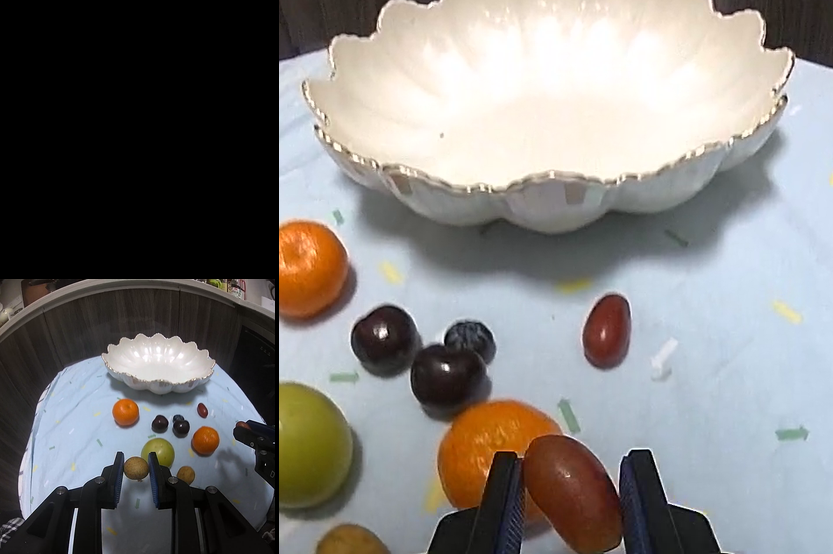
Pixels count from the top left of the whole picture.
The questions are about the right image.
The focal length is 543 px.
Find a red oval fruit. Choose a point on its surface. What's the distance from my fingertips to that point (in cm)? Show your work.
Where the fingertips would meet: at (574, 475), depth ≈ 12.9 cm
Red oval fruit: at (574, 505), depth ≈ 10.8 cm
Forward = object depth − fingertip depth = 10.8 − 12.9 = -2.1 cm
Right of the fingertips ≈ 0.0 cm
Down from the fingertips ≈ 0.1 cm
Total distance = √(forward² + right² + down²) = √((-2.1)² + 0.0² + 0.1²) = 2.1 cm
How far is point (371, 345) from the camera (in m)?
0.218
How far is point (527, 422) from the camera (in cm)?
17.7
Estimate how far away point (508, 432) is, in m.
0.173
